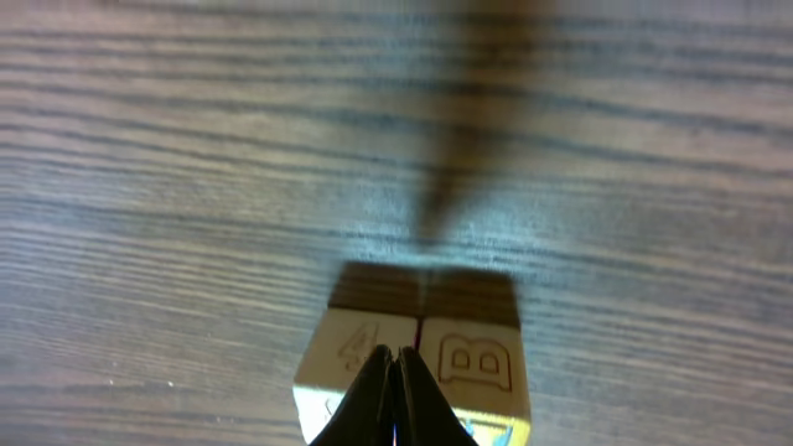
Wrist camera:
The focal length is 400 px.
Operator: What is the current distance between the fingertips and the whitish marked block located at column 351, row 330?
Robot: 0.028 meters
